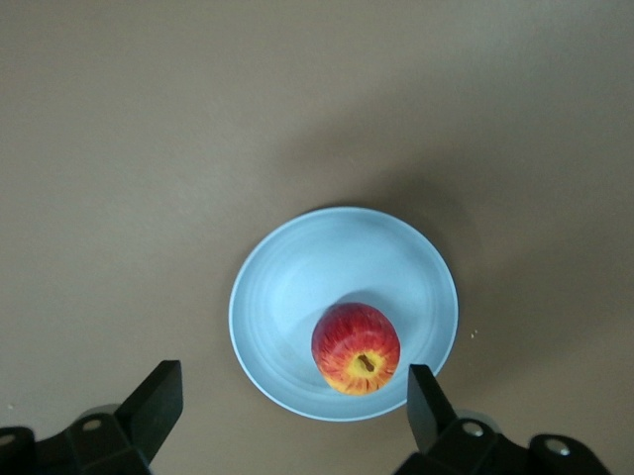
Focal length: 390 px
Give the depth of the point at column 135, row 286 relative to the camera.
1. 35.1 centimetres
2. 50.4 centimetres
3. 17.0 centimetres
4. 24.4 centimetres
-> 1.
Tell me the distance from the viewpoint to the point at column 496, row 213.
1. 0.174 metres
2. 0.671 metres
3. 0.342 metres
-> 3.
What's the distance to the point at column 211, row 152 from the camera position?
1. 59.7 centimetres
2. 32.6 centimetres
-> 2.
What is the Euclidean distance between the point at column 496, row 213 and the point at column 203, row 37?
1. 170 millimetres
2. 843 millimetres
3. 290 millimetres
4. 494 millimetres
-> 3.
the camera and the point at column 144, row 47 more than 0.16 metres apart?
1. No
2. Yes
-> 2.
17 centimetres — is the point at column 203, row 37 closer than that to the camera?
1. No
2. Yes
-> 1.
